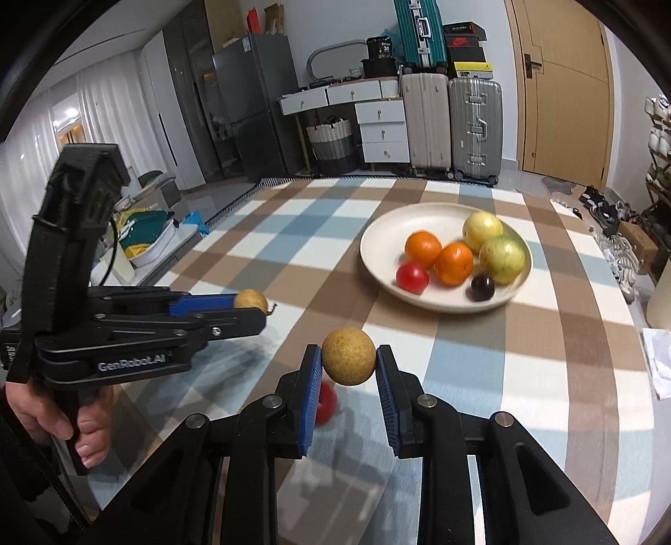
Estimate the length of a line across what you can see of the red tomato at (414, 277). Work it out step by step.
Physical size ≈ 3.2 cm
Edge pixels: (397, 269), (427, 284)
Apparent size = √((427 - 397)² + (284 - 269)²) = 34 px
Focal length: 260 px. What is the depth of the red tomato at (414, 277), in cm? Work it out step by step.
Depth = focal length · physical size / apparent size = 260 · 3.2 / 34 = 24.5 cm
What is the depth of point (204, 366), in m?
0.222
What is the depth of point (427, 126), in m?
1.368
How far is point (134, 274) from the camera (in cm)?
59.4
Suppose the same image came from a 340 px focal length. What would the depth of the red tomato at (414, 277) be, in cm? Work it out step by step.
Depth = focal length · physical size / apparent size = 340 · 3.2 / 34 = 32.0 cm
